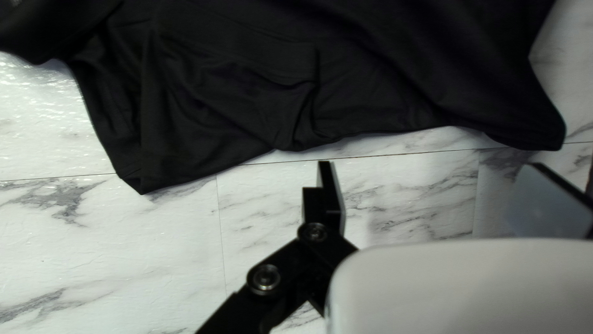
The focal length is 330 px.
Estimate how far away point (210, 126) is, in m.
0.317
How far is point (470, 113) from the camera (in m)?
0.334
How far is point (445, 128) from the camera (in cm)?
36.9
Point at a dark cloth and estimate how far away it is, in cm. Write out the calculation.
Position in the image: (229, 79)
Endpoints: (83, 96), (546, 96)
Size in the image = 546 - 83 = 463 px
Physical size ~ 44.0 cm
Depth = focal length * physical size / size in the image = 330 * 44.0 / 463 = 31.4 cm
